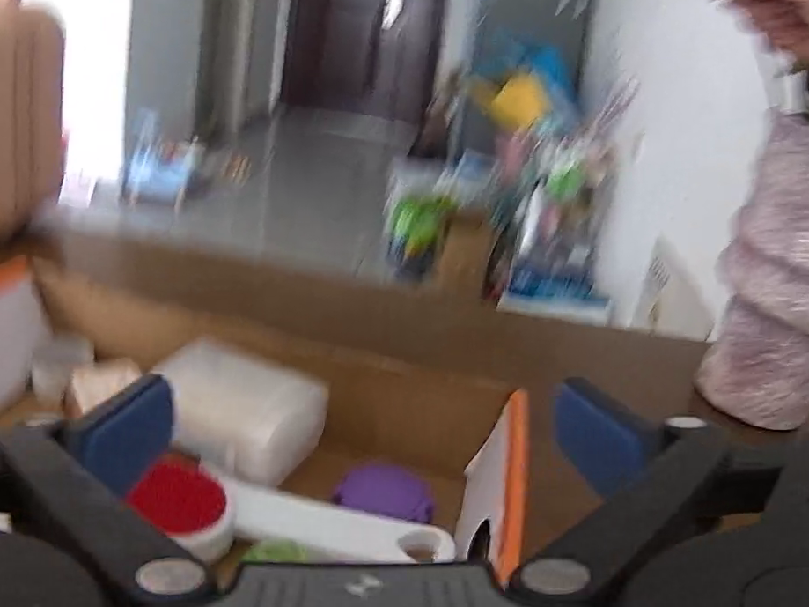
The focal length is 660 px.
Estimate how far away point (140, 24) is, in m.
2.72
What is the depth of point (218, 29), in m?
3.77
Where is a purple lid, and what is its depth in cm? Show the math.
Position in the image: (383, 487)
Edges: (341, 479), (434, 502)
Size in pixels = sqrt((434 - 341)^2 + (502 - 479)^2) = 96 px
Real size: about 5.1 cm
Depth = focal length * real size / size in pixels = 660 * 5.1 / 96 = 35.1 cm
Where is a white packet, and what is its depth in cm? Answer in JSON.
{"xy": [245, 418], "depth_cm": 31.6}
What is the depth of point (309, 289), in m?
0.58
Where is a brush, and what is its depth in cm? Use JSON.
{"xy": [180, 501], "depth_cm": 28.3}
